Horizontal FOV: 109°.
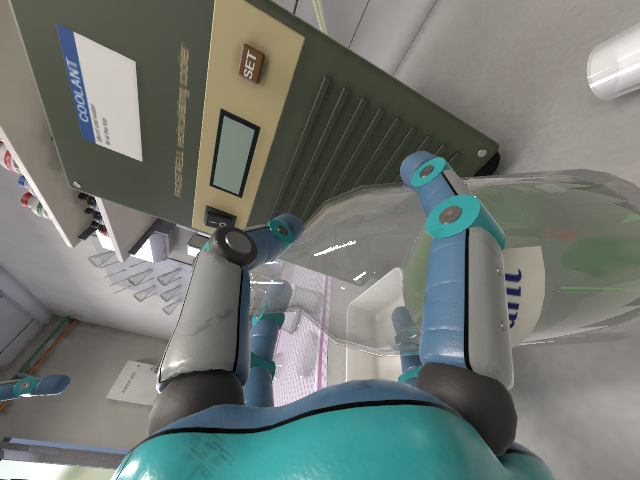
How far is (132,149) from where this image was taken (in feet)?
0.703

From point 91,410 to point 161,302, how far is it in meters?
1.494

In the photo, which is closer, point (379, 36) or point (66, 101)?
point (66, 101)

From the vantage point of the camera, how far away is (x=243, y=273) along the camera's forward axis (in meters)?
0.064

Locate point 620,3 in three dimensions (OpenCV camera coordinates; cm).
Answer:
(22.7, -17.9, 17.3)

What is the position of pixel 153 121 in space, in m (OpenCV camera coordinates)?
(-0.144, -0.102, 0.197)

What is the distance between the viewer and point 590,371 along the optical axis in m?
0.123

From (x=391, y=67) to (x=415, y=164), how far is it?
724mm

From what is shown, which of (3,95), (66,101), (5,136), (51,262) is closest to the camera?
(66,101)

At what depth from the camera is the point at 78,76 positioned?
0.583 ft

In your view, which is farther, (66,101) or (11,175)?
(11,175)

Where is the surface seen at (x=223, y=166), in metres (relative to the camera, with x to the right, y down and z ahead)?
(-0.092, -0.070, 0.219)

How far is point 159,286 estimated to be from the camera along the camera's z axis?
187.5 centimetres

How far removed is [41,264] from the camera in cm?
181.7

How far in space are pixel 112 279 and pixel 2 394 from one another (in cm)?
221.7

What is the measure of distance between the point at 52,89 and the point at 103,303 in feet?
9.719

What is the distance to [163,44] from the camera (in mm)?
163

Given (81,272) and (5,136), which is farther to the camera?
(81,272)

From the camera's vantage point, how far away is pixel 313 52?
161 mm

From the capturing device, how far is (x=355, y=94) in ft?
0.580

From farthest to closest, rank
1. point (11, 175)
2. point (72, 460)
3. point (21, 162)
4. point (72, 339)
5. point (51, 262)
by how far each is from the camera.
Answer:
point (72, 339)
point (72, 460)
point (51, 262)
point (11, 175)
point (21, 162)

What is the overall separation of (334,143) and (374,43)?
60.3 cm

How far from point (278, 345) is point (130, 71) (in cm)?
77.7
